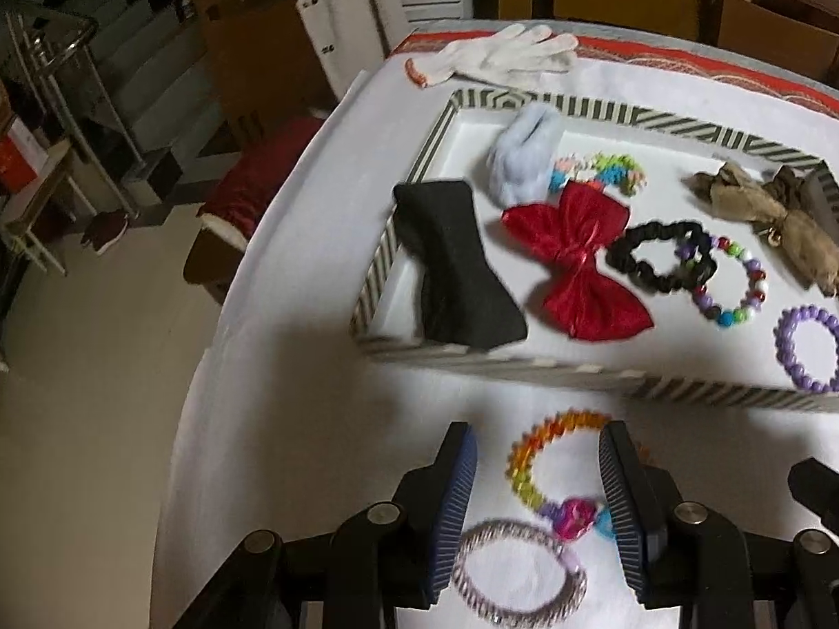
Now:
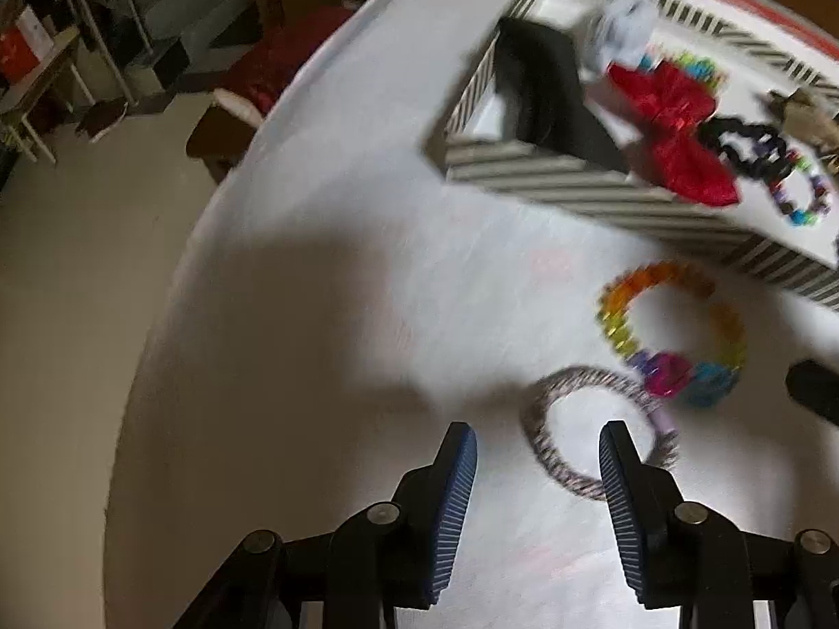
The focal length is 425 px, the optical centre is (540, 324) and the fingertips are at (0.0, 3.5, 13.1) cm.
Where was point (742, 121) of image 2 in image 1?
[661, 223]
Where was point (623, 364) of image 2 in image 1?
[532, 514]
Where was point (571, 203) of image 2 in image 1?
[472, 373]
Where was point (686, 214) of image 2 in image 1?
[577, 373]
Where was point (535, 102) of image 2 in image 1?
[430, 277]
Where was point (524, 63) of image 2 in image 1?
[419, 235]
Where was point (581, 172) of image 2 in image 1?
[467, 355]
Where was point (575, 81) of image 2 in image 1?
[474, 235]
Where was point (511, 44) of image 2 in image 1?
[408, 213]
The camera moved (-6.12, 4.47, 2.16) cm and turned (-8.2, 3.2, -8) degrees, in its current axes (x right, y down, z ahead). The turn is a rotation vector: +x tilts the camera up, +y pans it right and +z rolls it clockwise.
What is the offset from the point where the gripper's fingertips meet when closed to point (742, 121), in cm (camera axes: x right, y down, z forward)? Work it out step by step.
Match in image 1: (661, 223)
Lens distortion: too large to triangulate
Estimated depth ≈ 24.3 cm
Right of the camera ≈ 13.8 cm
Down from the camera ≈ -13.9 cm
Offset = (right, down, depth) − fingertips = (13.8, -13.9, 24.3) − (0.0, 3.5, 13.1) = (13.8, -17.4, 11.2) cm
Is that point where the fingertips would close? no
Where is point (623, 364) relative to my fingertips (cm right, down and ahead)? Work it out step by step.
Match in image 1: (532, 514)
Lens distortion: small
Without the rotation = (532, 514) rotated by (8.2, -3.2, 8) degrees = (488, 441)
Parallax in x = 488 − 623 = -135 px
Pixels from centre = 488 − 540 = -52 px
Depth = (focal length × move right − pixels from centre × move ahead) / parallax = (425 × (-6.12) − (-52) × 2.16) / (-135) = (-2601 − (-112.32)) / (-135) = -2488.68 / (-135) = 18.4 cm
Right of the camera = (x − centre x) × depth / focal length = (623 − 540) × 18.4 / 425 = 3.6 cm
Down from the camera = (y − centre y) × depth / focal length = (364 − 324) × 18.4 / 425 = 1.7 cm
Offset = (right, down, depth) − fingertips = (3.6, 1.7, 18.4) − (0.0, 3.5, 13.1) = (3.6, -1.8, 5.3) cm
Is that point where the fingertips would close? no
